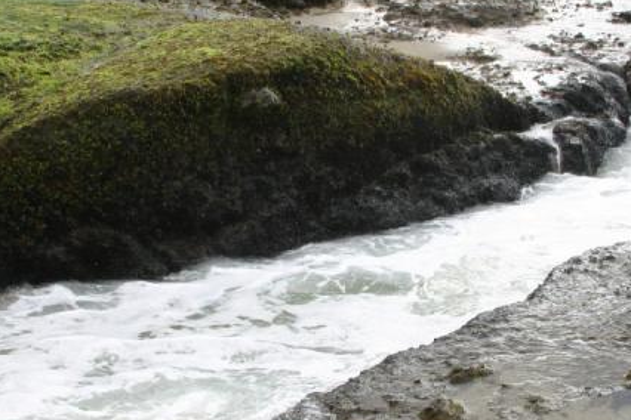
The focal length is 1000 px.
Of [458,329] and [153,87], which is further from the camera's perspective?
[153,87]

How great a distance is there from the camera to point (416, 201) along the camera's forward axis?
26.4 feet

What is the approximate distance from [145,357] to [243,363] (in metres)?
0.60

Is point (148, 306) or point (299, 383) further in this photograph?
point (148, 306)

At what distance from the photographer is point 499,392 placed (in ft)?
16.8

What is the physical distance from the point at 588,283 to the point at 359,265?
167 centimetres

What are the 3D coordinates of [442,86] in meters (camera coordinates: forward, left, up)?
(8.76, -1.12, 1.09)

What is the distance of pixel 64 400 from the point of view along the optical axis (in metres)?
5.57

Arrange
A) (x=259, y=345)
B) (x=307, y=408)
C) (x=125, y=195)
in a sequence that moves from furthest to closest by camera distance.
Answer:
1. (x=125, y=195)
2. (x=259, y=345)
3. (x=307, y=408)

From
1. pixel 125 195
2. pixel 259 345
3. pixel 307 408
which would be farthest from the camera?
pixel 125 195

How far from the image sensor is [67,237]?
7115 millimetres

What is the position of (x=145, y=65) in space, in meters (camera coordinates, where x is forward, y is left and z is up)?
(8.08, 1.35, 1.16)

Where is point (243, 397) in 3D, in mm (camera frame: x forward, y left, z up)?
(5498, 392, -1028)

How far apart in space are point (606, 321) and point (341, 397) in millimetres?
1714

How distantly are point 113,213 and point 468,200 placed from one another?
288 cm

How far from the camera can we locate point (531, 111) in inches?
360

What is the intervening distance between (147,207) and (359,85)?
2.12m

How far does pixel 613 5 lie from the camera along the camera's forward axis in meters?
12.4

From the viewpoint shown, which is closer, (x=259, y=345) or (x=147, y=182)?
(x=259, y=345)

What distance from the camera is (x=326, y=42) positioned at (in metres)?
8.61

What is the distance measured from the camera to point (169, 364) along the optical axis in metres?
5.91

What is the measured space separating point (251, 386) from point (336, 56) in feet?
12.0

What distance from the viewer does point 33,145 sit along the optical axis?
23.8 feet
